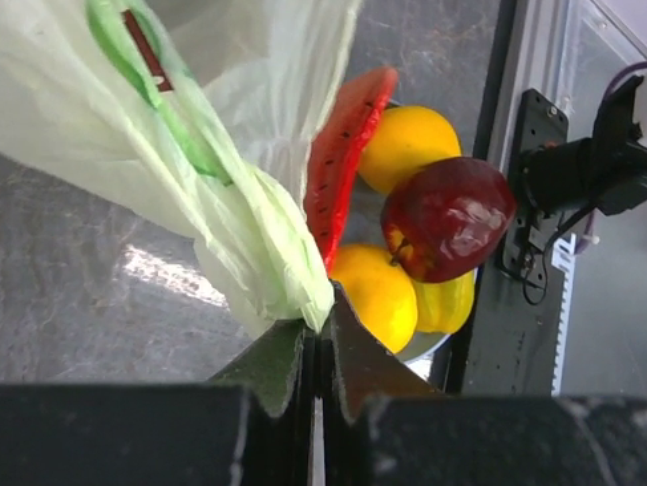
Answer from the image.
The camera depth at the point at (x=445, y=28) is 19 inches.
Of the point at (x=524, y=160) and the point at (x=534, y=422), the more remote from the camera is the point at (x=524, y=160).
The distance from the camera to the point at (x=536, y=63) is 22 inches.
The point at (x=427, y=149) lies at roughly 14 inches from the camera.
Of the point at (x=633, y=458) and the point at (x=593, y=320), the shallower in depth is the point at (x=633, y=458).
In the real scene, the point at (x=524, y=160) and the point at (x=427, y=149) are separated by 8 inches, point to point.
